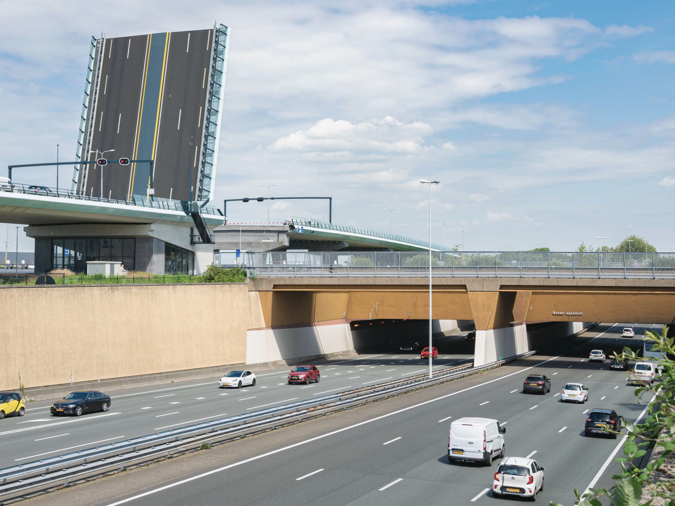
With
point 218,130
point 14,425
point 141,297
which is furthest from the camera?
point 218,130

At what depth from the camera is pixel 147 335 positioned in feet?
154

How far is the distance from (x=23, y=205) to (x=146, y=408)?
19501 mm

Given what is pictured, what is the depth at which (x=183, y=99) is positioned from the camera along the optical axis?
5590 centimetres

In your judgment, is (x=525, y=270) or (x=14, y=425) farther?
(x=525, y=270)

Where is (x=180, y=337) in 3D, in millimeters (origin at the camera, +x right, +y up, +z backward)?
(-11259, -6043, -49798)

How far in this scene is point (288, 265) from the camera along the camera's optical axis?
59.6 metres

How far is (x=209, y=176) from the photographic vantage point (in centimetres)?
5757

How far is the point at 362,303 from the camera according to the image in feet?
238

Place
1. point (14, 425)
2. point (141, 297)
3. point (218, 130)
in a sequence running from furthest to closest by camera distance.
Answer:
point (218, 130), point (141, 297), point (14, 425)

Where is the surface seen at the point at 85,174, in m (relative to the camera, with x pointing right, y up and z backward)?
(-20.86, 6.50, -56.81)

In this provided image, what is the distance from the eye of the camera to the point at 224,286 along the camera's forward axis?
54.5 m

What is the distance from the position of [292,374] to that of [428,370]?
14.1 m

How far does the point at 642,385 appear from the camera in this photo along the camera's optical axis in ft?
25.0

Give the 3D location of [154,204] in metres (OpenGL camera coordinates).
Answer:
(-15.20, 4.02, -57.26)

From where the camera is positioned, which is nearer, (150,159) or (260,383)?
(260,383)

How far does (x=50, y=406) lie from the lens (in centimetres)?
3701

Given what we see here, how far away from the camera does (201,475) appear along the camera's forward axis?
68.2 feet

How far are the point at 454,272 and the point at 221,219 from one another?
2325 cm

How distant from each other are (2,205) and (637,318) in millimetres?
58008

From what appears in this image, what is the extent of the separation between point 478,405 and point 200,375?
73.8 ft

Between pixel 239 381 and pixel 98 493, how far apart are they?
2664 centimetres

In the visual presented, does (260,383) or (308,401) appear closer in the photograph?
(308,401)
